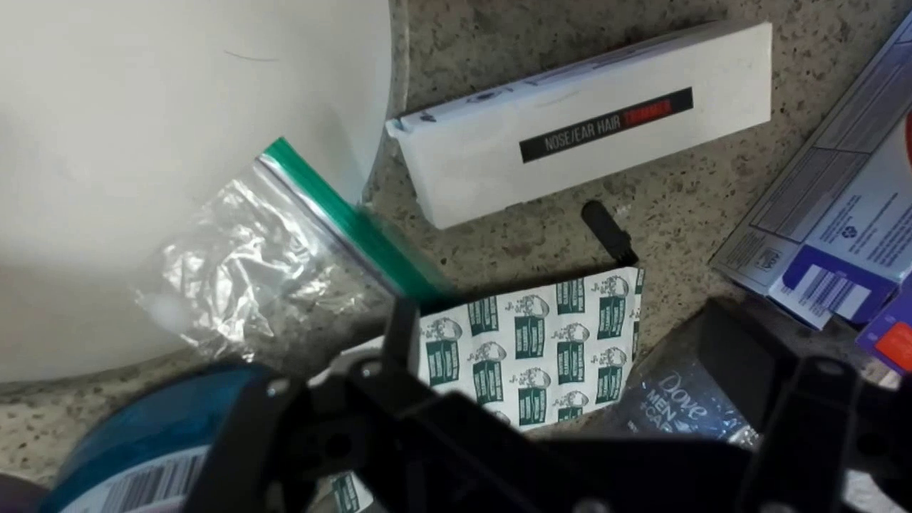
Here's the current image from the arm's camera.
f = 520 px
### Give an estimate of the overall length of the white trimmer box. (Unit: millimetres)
157 mm.

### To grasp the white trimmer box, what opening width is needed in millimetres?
46 mm.

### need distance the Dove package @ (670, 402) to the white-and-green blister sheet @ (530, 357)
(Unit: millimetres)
85 mm.

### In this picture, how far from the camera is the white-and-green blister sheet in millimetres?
284 mm.

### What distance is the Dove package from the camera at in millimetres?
294 mm.

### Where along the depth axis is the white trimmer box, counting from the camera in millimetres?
206 mm.

